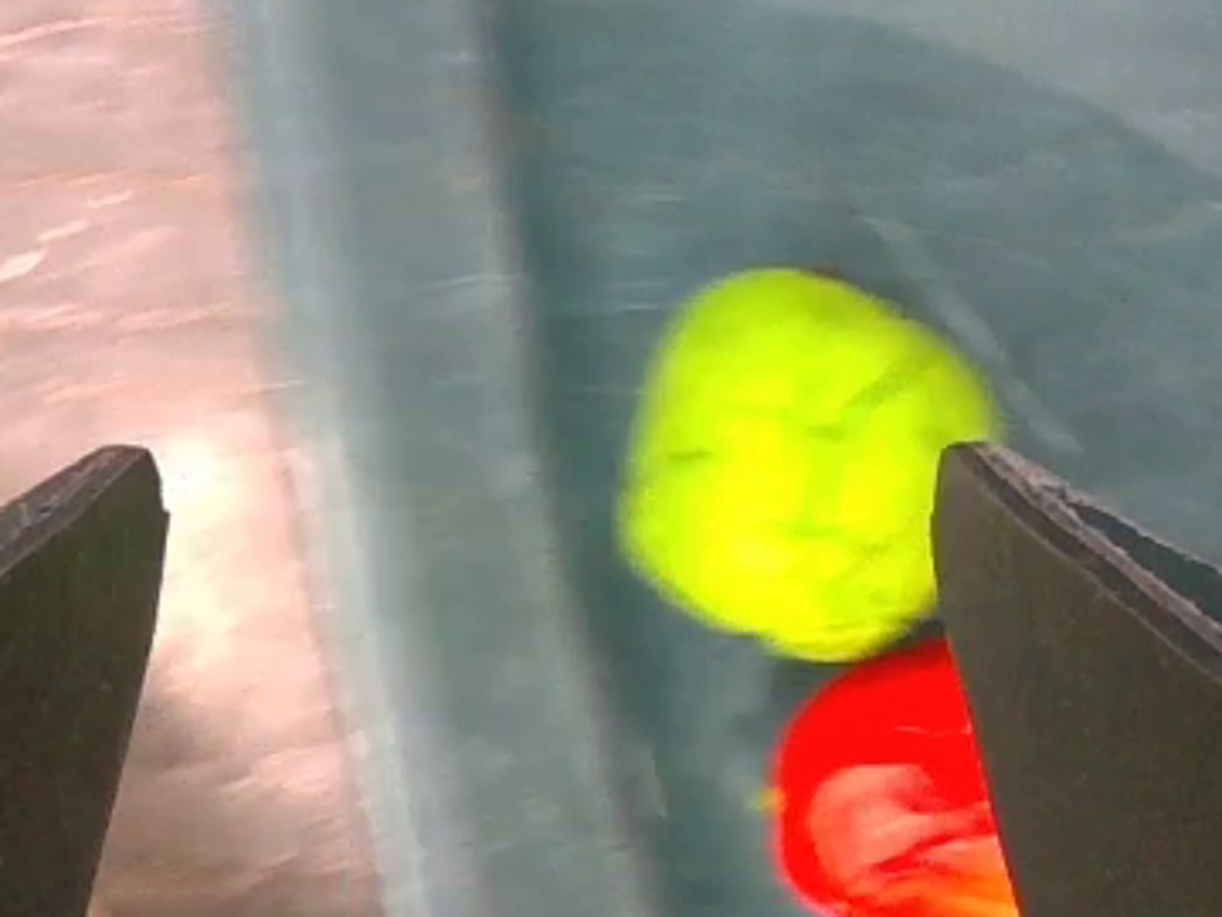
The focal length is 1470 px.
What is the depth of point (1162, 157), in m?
0.312
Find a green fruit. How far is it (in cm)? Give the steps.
Pixel: (812, 399)
Endpoints: (740, 629), (862, 295)
Size in the image = sqrt((862 - 740)^2 + (629 - 295)^2) = 356 px
Physical size ≈ 6.3 cm
Distance = focal length * physical size / size in the image = 1470 * 6.3 / 356 = 26.0 cm
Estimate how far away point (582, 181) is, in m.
0.322
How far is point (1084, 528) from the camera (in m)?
0.115
